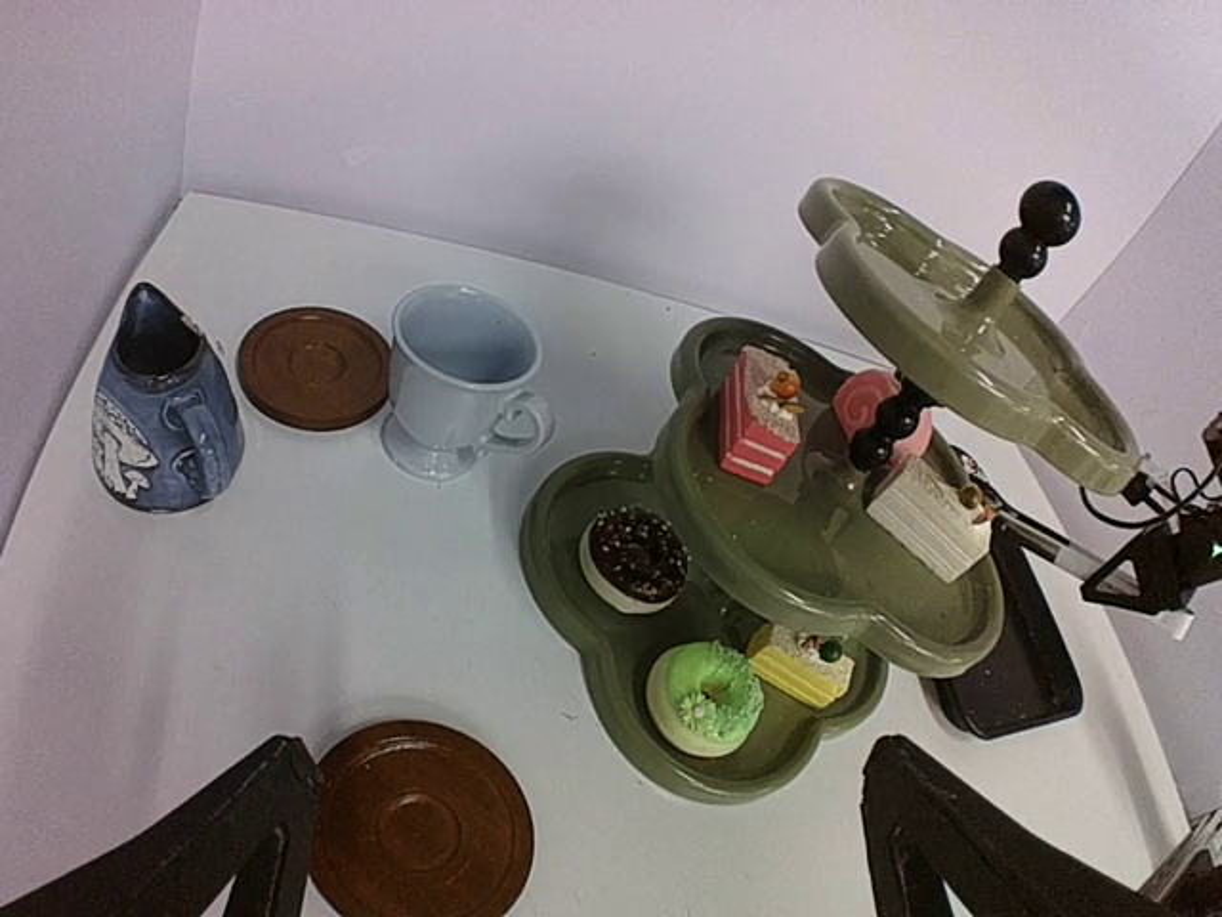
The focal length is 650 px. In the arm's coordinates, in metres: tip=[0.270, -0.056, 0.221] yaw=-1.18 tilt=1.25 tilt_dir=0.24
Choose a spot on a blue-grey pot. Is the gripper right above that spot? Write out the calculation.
Blue-grey pot: pixel (167, 428)
Where the gripper would land: (392, 881)
Error right in the picture ≈ -0.156 m
Error up in the picture ≈ 0.169 m
Picture right, in the arm's axes = (cos(yaw), sin(yaw)) = (cos(-1.18), sin(-1.18)) = (0.381, -0.925)
Picture up, in the arm's axes = (-sin(yaw), cos(yaw)) = (0.925, 0.381)
Move = error right × picture right + error up × picture up = -0.156 × (0.381, -0.925) + 0.169 × (0.925, 0.381) = (0.097, 0.209) m
Goal = tip + move = (0.270, -0.056) + (0.097, 0.209) = (0.367, 0.153) m
Length of the move = √(0.097² + 0.209²) = 0.230 m
Lined up (within 0.02 m)? 0.230 ≥ 0.02, so no
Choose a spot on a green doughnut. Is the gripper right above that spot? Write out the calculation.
Green doughnut: pixel (701, 688)
Where the gripper would land: (392, 881)
Error right in the picture ≈ 0.157 m
Error up in the picture ≈ 0.121 m
Picture right, in the arm's axes = (cos(yaw), sin(yaw)) = (cos(-1.18), sin(-1.18)) = (0.381, -0.925)
Picture up, in the arm's axes = (-sin(yaw), cos(yaw)) = (0.925, 0.381)
Move = error right × picture right + error up × picture up = 0.157 × (0.381, -0.925) + 0.121 × (0.925, 0.381) = (0.172, -0.099) m
Goal = tip + move = (0.270, -0.056) + (0.172, -0.099) = (0.442, -0.155) m
Length of the move = √(0.172² + (-0.099)²) = 0.198 m
Lined up (within 0.02 m)? 0.198 ≥ 0.02, so no
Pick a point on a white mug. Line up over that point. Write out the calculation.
White mug: pixel (464, 354)
Where the gripper would land: (392, 881)
Error right in the picture ≈ -0.016 m (measured in the arm's xy plane; from this camera angle, the point appears right of the landing spot)
Error up in the picture ≈ 0.287 m
Picture right, in the arm's axes = (cos(yaw), sin(yaw)) = (cos(-1.18), sin(-1.18)) = (0.381, -0.925)
Picture up, in the arm's axes = (-sin(yaw), cos(yaw)) = (0.925, 0.381)
Move = error right × picture right + error up × picture up = -0.016 × (0.381, -0.925) + 0.287 × (0.925, 0.381) = (0.259, 0.124) m
Goal = tip + move = (0.270, -0.056) + (0.259, 0.124) = (0.529, 0.068) m
Length of the move = √(0.259² + 0.124²) = 0.287 m
Lined up to begin with (within 0.02 m)? 0.287 ≥ 0.02, so no
